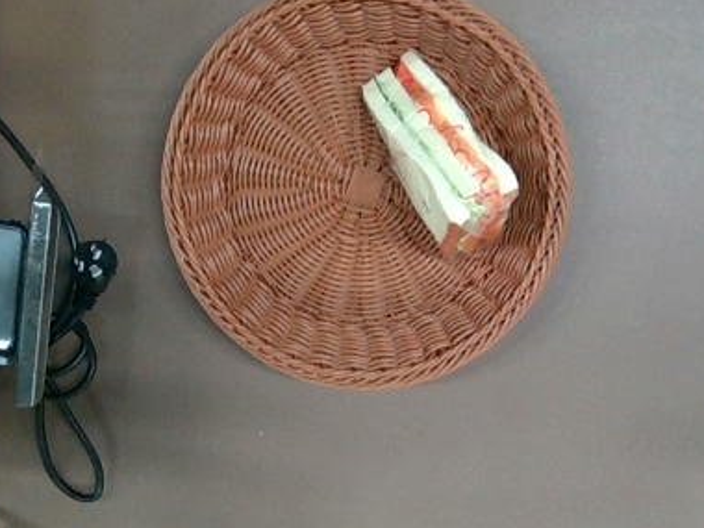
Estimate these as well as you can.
Q1. Would point x=75, y=269 be more than 810 mm from the camera in this shot? Write 1 for yes and 0 for no.
A1. 0

Q2. Find out if point x=256, y=162 is farther than 700 mm from the camera
Write 1 for yes and 0 for no.
A2. 0

Q3. What is the depth value of point x=504, y=414? Roughly is fine. Tell me briefly.
A3. 590 mm from the camera.

Q4. Find the distance between point x=651, y=54 and the camera. Roughly is fine. Tell me briefly.
A4. The camera is 541 mm from point x=651, y=54.

Q5. Distance of point x=36, y=184 from camera < 280 mm? Write 1 for yes and 0 for no.
A5. 0

Q6. From this vantage point, how far off is point x=132, y=517? Roughly is fine. Tell me briefly.
A6. That's 623 mm.

